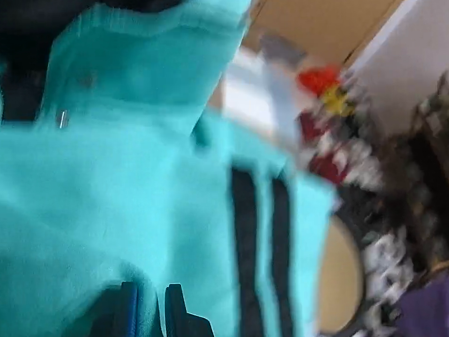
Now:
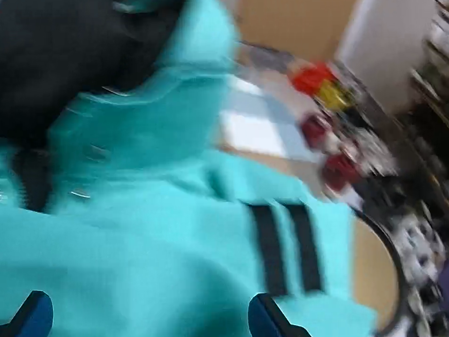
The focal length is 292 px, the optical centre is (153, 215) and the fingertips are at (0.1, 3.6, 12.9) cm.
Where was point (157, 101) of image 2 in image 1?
[157, 37]
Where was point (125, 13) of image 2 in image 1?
out of view
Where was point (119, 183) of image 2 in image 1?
[103, 114]
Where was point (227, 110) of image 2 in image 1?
[229, 83]
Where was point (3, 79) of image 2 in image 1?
out of view
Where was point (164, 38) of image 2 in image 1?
out of view
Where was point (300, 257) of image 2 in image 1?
[273, 234]
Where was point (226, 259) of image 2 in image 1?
[199, 214]
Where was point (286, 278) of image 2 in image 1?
[257, 250]
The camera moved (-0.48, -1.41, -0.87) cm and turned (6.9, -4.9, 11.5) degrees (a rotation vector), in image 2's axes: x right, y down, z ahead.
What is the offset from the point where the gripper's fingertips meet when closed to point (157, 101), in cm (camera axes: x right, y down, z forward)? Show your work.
Match in image 1: (157, 37)
Lens distortion: too large to triangulate
Estimated depth ≈ 16.8 cm
Right of the camera ≈ 0.2 cm
Down from the camera ≈ -6.9 cm
From the fingertips = (right, down, depth) - fingertips = (0.2, -6.9, 16.8) - (0.1, 3.6, 12.9) = (0.1, -10.5, 3.9) cm
If I closed now, would that point be between the fingertips? no
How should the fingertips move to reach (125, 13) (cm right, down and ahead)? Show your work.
Match in image 1: out of view, so can't triangulate
Estimated depth ≈ 17.6 cm
Right of the camera ≈ -2.1 cm
Down from the camera ≈ -14.8 cm
From the fingertips = (right, down, depth) - fingertips = (-2.1, -14.8, 17.6) - (0.1, 3.6, 12.9) = (-2.2, -18.4, 4.7) cm
If I closed now, would that point be between the fingertips? no
